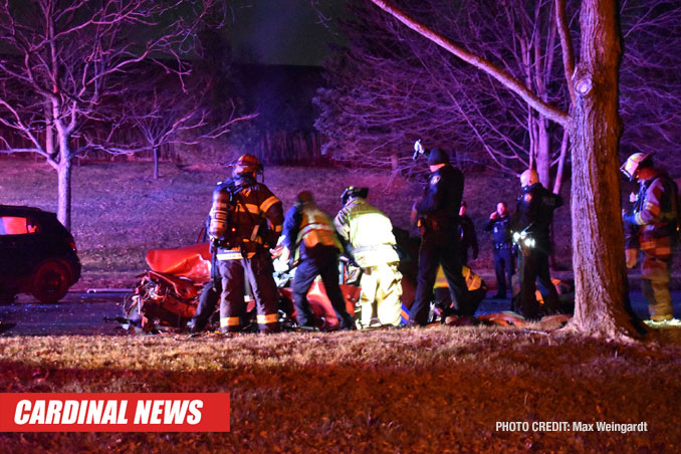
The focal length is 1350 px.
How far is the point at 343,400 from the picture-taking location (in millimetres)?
8625

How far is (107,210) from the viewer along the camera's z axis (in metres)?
48.0

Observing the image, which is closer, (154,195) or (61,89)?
(61,89)

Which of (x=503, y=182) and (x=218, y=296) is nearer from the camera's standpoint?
(x=218, y=296)

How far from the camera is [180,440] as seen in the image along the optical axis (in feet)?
24.4

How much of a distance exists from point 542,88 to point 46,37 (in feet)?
36.0

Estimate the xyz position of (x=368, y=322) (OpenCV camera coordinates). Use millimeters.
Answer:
(300, 1041, 14617)

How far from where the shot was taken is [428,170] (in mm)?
42437

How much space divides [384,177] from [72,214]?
16119 mm

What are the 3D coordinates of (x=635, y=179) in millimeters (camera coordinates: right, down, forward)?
(3240, -524, 14805)

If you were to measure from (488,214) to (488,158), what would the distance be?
429 centimetres

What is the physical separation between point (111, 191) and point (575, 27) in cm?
2876

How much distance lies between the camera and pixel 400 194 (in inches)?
2218

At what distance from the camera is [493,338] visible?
1152 centimetres

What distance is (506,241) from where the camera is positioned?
2119cm

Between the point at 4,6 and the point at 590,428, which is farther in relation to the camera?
the point at 4,6

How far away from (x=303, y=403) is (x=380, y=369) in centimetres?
125

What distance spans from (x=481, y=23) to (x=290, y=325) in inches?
630

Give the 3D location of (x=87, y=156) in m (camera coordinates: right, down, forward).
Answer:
(-13.01, -3.65, 69.37)

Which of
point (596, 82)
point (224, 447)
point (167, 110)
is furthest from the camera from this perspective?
point (167, 110)

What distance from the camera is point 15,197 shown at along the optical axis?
5072cm

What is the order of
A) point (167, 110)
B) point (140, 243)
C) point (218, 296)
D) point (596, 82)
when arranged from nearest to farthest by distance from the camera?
point (596, 82)
point (218, 296)
point (140, 243)
point (167, 110)

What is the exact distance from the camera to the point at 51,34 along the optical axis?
30.0 metres
